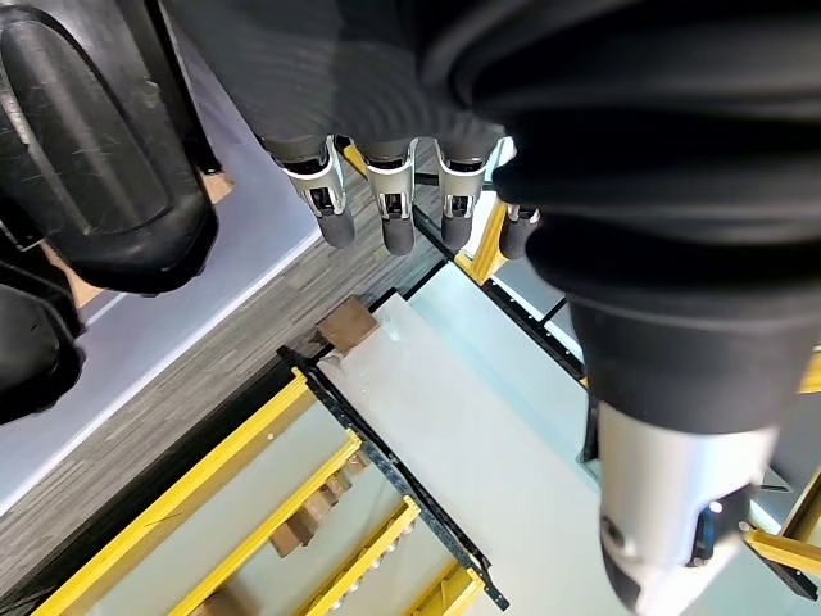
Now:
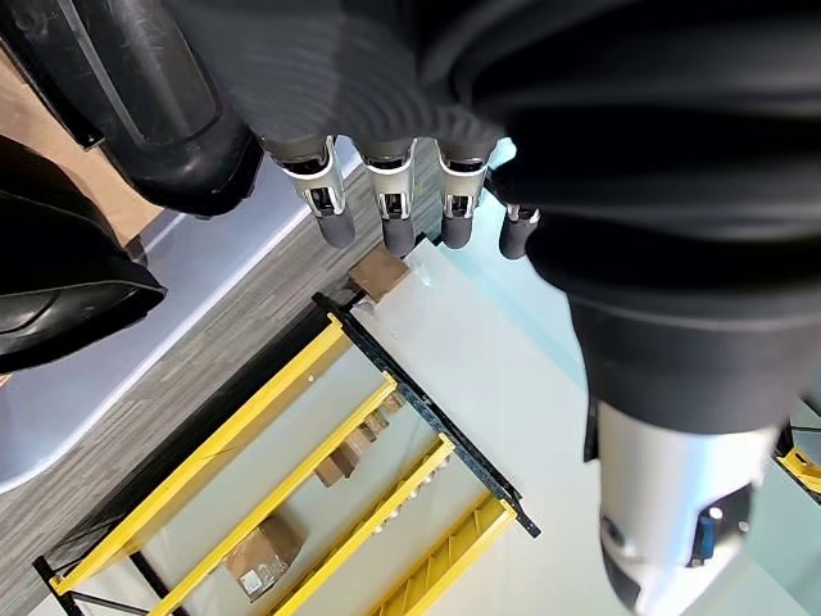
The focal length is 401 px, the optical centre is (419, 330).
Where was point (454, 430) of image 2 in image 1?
[421, 492]
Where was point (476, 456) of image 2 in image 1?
[444, 520]
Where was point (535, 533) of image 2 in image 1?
[504, 605]
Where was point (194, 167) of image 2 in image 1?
[143, 249]
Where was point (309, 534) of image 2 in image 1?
[260, 611]
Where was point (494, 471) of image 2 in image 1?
[463, 536]
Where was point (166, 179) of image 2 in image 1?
[112, 259]
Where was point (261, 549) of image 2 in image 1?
out of view
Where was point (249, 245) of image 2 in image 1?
[197, 325]
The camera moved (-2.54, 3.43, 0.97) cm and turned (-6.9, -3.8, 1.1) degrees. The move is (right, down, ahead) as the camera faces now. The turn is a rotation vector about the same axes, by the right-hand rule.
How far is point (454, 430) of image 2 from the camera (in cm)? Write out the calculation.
In image 1: (421, 492)
Lens distortion: small
Corrected for the turn = (421, 492) rotated by (6.9, 3.8, -1.1) degrees = (450, 438)
Shift in y = 438 − 430 = 8 px, too small to triangulate
Estimated depth ≈ 173.5 cm
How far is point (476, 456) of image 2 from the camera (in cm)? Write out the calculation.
In image 1: (444, 520)
Lens distortion: small
Corrected for the turn = (444, 520) rotated by (6.9, 3.8, -1.1) degrees = (472, 464)
Shift in y = 464 − 456 = 8 px, too small to triangulate
Estimated depth ≈ 167.2 cm
